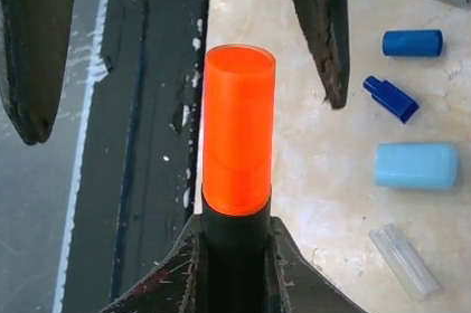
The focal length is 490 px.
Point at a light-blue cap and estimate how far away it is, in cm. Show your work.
Pixel: (416, 164)
Opposite edges: (375, 166), (457, 166)
Size in pixels = 457 - 375 = 82 px
Real size ~ 4.0 cm
Distance = focal length * real size / size in pixels = 490 * 4.0 / 82 = 23.9 cm
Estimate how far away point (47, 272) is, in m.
0.398
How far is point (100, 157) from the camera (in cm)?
40.0
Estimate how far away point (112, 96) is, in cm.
41.3
